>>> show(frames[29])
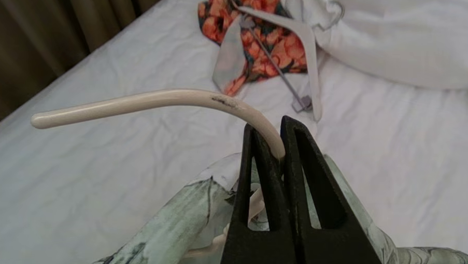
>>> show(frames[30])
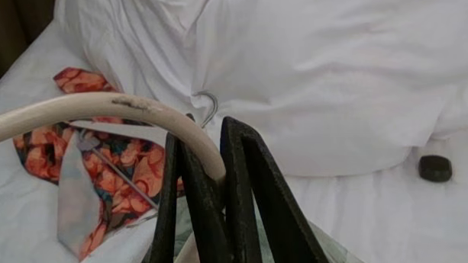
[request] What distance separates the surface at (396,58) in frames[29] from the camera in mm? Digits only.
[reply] 807
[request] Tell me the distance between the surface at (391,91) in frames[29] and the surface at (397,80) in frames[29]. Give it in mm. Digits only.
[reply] 35
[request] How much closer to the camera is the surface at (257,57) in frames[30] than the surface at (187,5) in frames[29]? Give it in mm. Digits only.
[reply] 215
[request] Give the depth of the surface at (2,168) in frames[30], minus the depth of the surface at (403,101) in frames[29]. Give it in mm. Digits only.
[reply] 140
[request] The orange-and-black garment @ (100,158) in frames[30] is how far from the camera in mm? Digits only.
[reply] 965
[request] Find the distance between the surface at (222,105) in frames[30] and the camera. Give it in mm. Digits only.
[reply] 937
